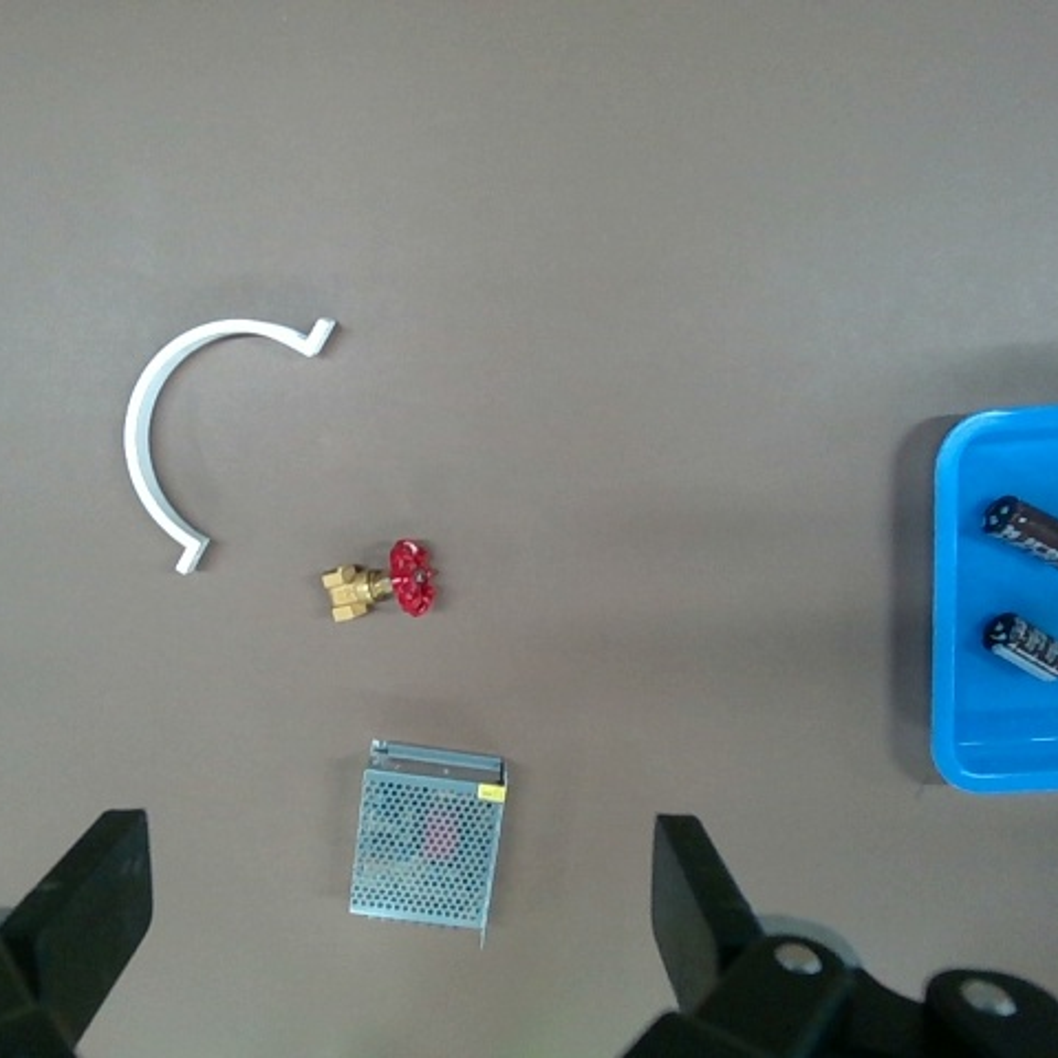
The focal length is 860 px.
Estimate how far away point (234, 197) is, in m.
0.57
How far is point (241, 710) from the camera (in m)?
0.62
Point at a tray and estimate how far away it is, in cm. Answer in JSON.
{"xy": [979, 664], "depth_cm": 60.2}
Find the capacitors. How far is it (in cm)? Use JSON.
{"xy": [1026, 644], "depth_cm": 56.9}
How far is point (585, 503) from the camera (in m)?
0.60
